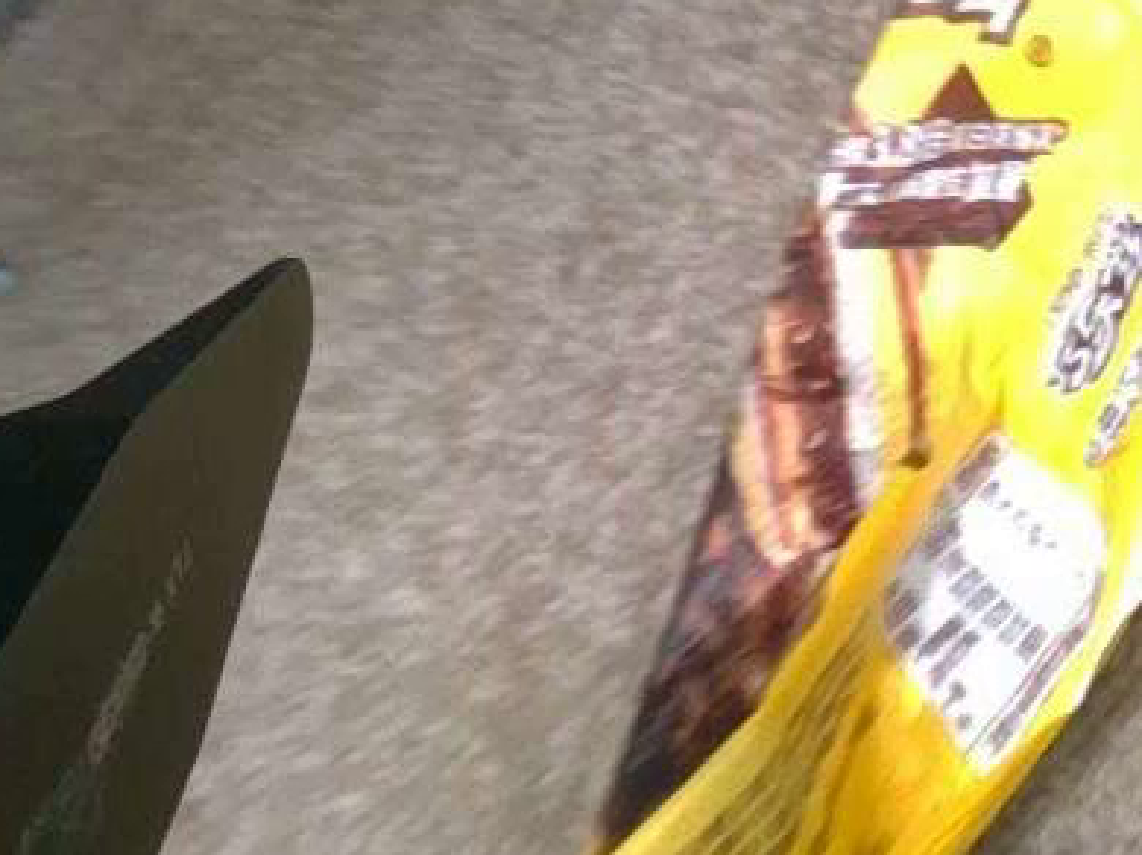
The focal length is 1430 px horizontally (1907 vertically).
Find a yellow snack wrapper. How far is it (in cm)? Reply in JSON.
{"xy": [976, 443], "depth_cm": 22.4}
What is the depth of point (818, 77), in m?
0.269
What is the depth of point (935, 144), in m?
0.237
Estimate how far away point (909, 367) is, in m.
0.233
